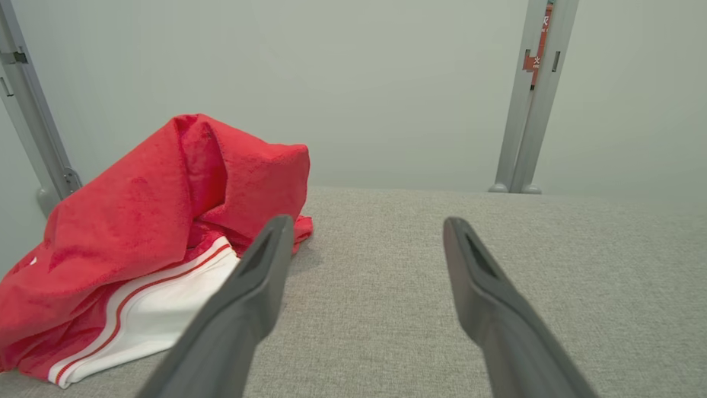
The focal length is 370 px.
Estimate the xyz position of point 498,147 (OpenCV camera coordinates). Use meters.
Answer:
(0.286, -0.102, 0.733)

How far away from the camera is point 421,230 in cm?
38.0

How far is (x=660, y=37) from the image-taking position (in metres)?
0.61

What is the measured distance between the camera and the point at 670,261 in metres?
0.33

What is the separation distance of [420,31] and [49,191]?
2.602 feet

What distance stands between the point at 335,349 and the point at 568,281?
0.666ft

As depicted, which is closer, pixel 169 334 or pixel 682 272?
pixel 169 334

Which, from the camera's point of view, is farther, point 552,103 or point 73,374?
point 552,103

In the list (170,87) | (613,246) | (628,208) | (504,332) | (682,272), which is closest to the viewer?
(504,332)

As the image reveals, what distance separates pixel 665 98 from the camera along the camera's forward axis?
0.66m

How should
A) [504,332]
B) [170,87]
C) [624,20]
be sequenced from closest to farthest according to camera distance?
1. [504,332]
2. [624,20]
3. [170,87]

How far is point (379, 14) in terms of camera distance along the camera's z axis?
0.65 meters

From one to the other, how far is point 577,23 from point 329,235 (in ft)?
1.88

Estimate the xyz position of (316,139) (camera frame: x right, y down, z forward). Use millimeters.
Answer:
(-76, -121, 764)

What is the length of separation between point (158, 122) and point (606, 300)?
819 mm

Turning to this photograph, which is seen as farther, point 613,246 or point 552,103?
point 552,103

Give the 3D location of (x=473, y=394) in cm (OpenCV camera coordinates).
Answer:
(7.4, 12.1, 22.5)

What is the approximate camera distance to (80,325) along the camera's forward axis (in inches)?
10.32

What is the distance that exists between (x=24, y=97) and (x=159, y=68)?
27.9 cm

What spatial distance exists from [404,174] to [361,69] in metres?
0.23

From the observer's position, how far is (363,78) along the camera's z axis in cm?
69.8

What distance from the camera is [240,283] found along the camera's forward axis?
8.1 centimetres

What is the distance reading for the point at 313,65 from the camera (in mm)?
697
